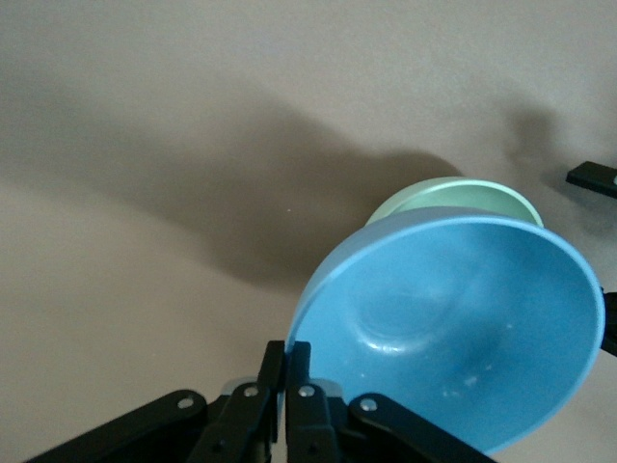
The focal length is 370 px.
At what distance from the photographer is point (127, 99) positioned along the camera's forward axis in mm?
235

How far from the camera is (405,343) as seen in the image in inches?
8.42

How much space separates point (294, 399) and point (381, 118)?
19.7 centimetres

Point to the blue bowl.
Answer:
(453, 329)

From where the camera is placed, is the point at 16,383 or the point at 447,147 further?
the point at 16,383

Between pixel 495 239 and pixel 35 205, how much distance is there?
0.962 ft

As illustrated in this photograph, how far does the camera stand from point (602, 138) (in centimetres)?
27.2

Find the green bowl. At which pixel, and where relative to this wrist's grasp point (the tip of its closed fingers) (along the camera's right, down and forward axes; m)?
[453, 198], offset (0.106, -0.087, 0.086)

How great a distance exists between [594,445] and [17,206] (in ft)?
1.874

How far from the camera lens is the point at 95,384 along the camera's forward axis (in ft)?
1.095

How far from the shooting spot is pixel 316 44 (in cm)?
23.0

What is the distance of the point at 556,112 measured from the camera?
0.261 metres

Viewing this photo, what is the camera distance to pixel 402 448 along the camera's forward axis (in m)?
0.093

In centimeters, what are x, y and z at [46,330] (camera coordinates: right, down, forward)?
(-21.8, 7.8, 30.5)

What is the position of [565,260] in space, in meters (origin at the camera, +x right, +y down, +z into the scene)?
(0.102, 0.010, 0.149)

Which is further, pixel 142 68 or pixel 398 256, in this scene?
pixel 142 68

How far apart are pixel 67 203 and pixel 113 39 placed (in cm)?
11.5

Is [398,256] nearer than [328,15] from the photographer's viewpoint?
Yes

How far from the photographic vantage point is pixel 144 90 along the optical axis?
9.20 inches
